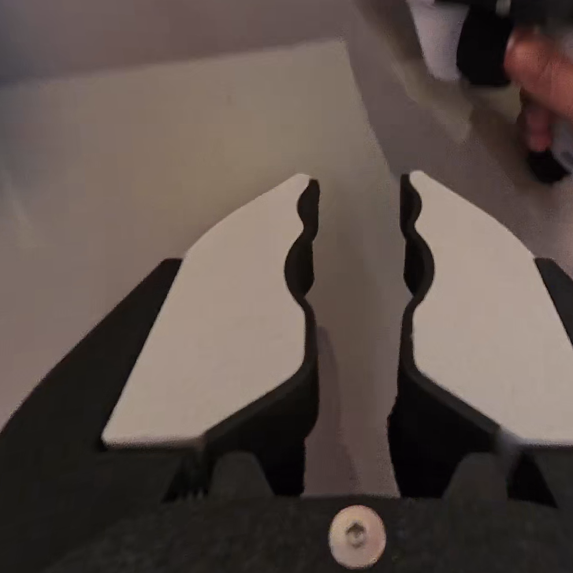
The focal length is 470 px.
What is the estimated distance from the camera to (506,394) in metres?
0.066

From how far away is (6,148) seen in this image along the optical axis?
0.191 m

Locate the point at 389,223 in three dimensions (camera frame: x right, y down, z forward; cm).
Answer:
(5.1, -3.1, 21.7)

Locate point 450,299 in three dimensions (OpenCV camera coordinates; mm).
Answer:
(30, 2, 82)

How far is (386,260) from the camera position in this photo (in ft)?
0.701

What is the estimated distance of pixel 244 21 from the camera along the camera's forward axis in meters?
0.223

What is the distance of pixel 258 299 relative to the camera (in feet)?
0.287

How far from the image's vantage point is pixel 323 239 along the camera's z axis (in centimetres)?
21.0

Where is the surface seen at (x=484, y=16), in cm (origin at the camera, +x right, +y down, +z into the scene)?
(8.7, -11.9, 17.7)

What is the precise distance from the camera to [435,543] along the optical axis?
2.02 inches

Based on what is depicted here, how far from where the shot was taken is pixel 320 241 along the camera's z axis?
20.9 centimetres

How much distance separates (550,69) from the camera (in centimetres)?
16.5
